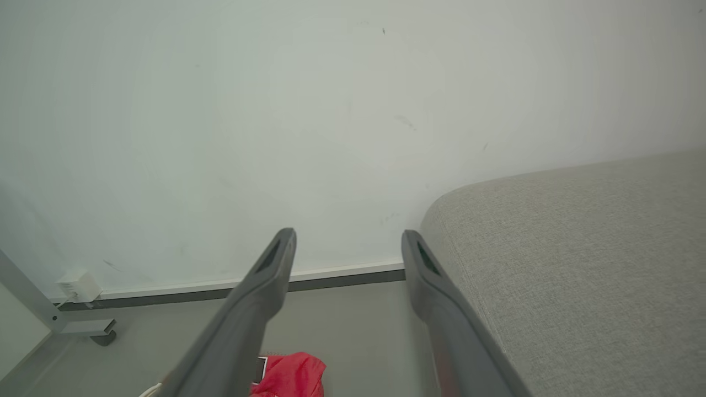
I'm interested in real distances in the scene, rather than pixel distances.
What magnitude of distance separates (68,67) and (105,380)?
29.28 inches

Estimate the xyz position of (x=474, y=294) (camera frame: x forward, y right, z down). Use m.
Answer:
(0.292, 0.135, 0.083)

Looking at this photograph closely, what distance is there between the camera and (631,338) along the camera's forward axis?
188 millimetres

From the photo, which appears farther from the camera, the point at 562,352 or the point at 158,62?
the point at 158,62

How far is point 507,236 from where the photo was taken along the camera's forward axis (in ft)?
1.052

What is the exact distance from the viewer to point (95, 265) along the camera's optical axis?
804 millimetres

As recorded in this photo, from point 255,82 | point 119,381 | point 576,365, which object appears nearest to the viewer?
point 576,365

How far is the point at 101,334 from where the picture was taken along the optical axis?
70.8 centimetres

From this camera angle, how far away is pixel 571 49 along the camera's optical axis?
1.503ft

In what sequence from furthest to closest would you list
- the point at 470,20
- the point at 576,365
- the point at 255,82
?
the point at 255,82
the point at 470,20
the point at 576,365

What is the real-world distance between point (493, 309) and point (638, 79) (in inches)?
22.71

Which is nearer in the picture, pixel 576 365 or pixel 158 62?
pixel 576 365

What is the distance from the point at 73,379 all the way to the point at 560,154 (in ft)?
4.335

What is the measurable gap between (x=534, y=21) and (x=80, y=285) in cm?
131.9

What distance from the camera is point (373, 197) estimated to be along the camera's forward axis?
63.6 cm

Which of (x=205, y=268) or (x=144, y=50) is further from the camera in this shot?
(x=205, y=268)

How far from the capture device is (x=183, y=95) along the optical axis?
53.8 cm

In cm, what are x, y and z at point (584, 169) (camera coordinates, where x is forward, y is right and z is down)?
(40.3, 36.3, -7.7)

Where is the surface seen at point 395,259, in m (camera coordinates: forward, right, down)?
(0.729, 0.121, 0.110)

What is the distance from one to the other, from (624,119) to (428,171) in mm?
400

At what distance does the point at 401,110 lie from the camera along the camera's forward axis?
53.3 centimetres

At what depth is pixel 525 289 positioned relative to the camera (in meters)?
0.258

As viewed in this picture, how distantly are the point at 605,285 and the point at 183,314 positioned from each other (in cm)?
96.7
